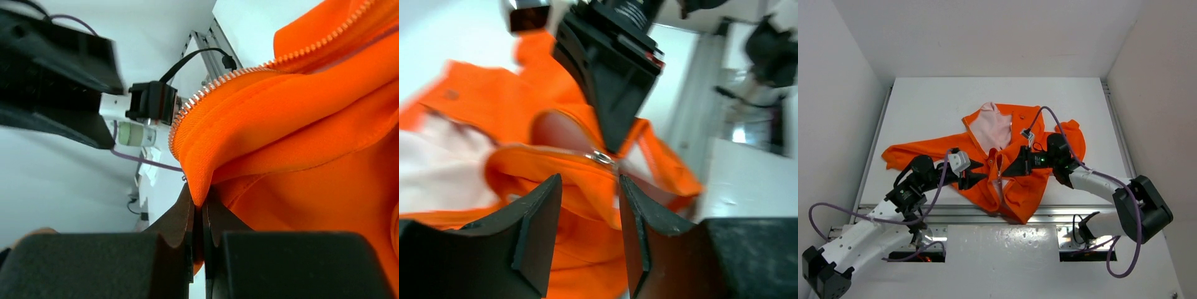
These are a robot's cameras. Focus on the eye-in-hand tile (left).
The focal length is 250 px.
depth of the jacket at column 299, row 125
Give it in mm. 121
what is distance of point column 240, row 59 to the camera
Give it in mm. 459
Give me the range from the camera to point column 312, row 136. Give it in mm. 129
Which one is closer up, point column 50, row 126 or point column 164, row 96? point column 50, row 126
What's the z-distance of point column 354, row 101 from the camera, in mm? 129
